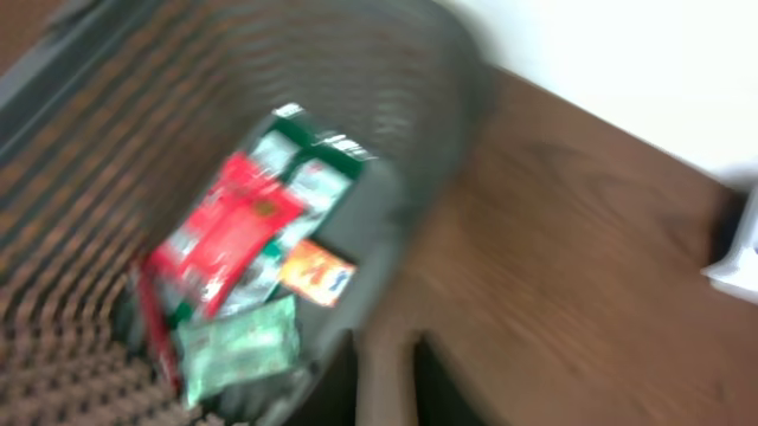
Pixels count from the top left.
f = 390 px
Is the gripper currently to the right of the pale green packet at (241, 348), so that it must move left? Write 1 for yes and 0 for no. 1
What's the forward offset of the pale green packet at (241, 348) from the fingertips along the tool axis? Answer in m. About 0.239 meters.
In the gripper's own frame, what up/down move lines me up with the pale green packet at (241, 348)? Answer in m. 0.244 meters down.
